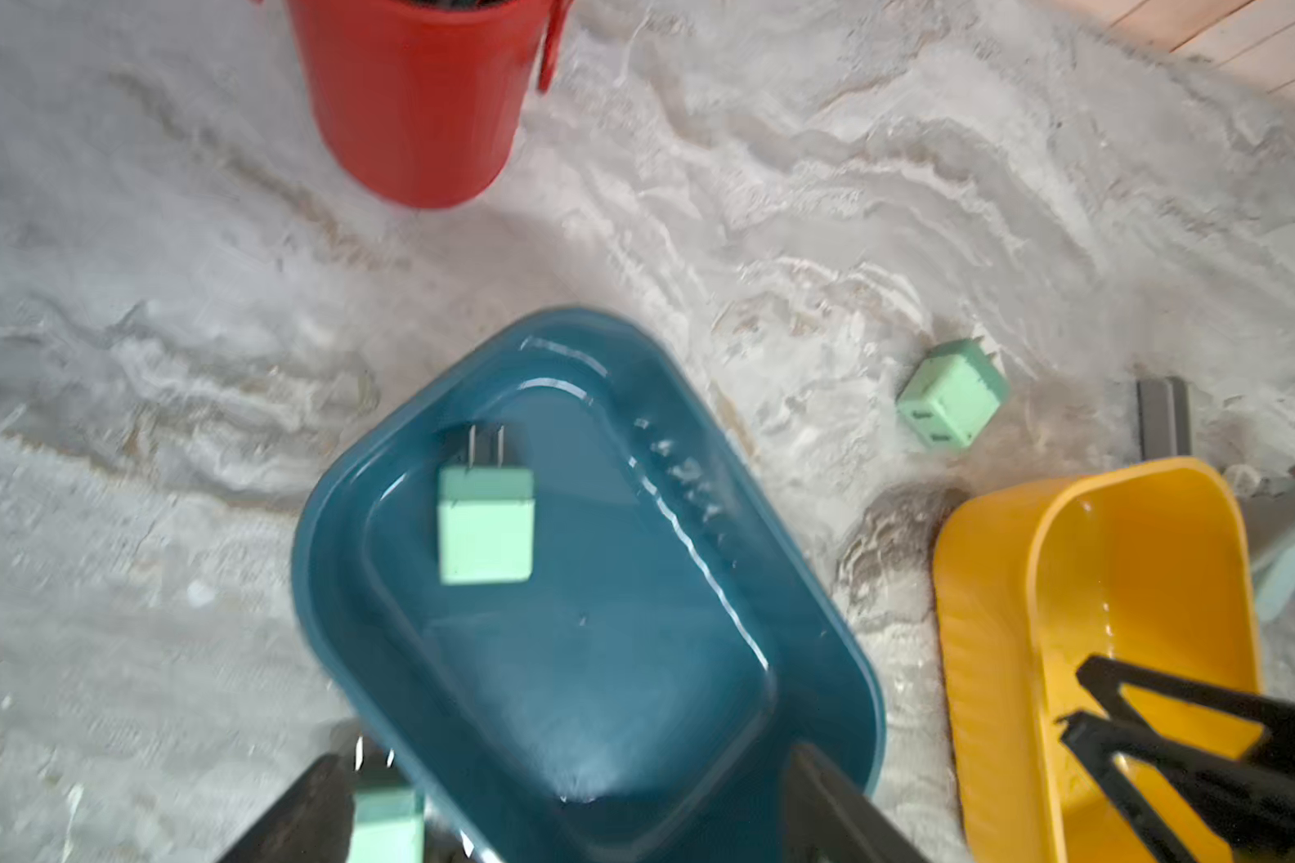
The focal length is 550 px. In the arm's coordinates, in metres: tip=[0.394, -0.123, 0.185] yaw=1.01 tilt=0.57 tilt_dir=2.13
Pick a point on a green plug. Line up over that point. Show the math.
Green plug: pixel (483, 524)
Where the gripper would land: (471, 586)
Offset right in the picture: about 0.003 m
Offset up in the picture: about 0.029 m
Picture right, in the arm's axes = (cos(yaw), sin(yaw)) = (cos(1.01), sin(1.01)) = (0.532, 0.847)
Picture up, in the arm's axes = (-sin(yaw), cos(yaw)) = (-0.847, 0.532)
Move = offset right * picture right + offset up * picture up = 0.003 * (0.532, 0.847) + 0.029 * (-0.847, 0.532) = (-0.023, 0.018) m
Goal = tip + move = (0.394, -0.123) + (-0.023, 0.018) = (0.371, -0.105) m
Length of the move = sqrt((-0.023)^2 + 0.018^2) = 0.029 m
Lined up before the move (within 0.02 m)? 0.029 >= 0.02, so no
